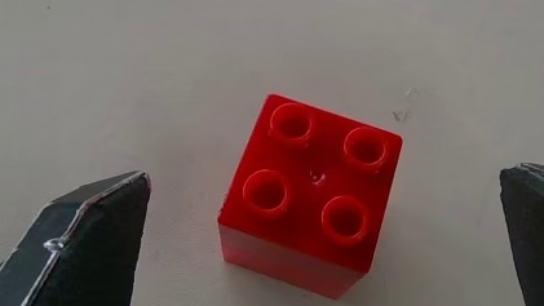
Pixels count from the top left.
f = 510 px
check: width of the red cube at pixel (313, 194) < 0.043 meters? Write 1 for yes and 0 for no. 1
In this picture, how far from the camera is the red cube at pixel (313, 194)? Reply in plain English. The camera is separated from the red cube at pixel (313, 194) by 0.100 meters.
